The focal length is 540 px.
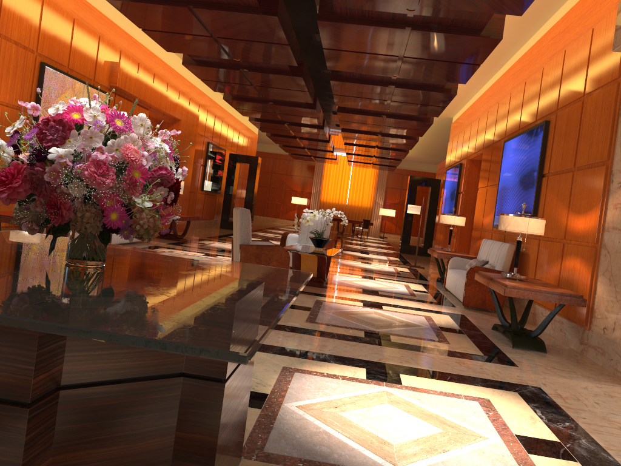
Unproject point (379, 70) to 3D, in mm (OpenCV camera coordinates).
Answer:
(1057, -2151, 8179)

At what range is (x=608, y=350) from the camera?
4721 mm

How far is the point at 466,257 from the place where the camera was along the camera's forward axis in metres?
9.06

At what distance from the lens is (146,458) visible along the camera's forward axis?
1652 mm

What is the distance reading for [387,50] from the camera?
7154 millimetres

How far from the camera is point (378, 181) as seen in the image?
28590 millimetres

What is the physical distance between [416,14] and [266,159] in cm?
2351

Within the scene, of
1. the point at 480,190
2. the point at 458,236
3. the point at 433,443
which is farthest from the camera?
the point at 458,236

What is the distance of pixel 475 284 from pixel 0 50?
671cm

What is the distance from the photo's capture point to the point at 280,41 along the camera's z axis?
7401 millimetres

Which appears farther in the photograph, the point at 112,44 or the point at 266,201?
the point at 266,201

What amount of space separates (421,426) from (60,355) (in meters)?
2.02

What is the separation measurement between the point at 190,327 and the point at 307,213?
6615 millimetres

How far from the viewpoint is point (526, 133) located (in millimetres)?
7700

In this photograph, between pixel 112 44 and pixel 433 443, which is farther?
pixel 112 44

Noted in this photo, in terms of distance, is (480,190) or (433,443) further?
(480,190)

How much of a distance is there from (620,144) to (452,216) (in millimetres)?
4599

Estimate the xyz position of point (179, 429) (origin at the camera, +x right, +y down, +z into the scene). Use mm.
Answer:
(-417, 691, 1707)

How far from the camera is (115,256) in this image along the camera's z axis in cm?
234

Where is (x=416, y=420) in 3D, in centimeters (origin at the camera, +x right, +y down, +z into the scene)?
(58, 113, 291)

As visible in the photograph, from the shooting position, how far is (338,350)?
4167 mm

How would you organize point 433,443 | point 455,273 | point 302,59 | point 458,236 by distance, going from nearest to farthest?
1. point 433,443
2. point 455,273
3. point 302,59
4. point 458,236

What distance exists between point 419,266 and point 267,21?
7.47 m
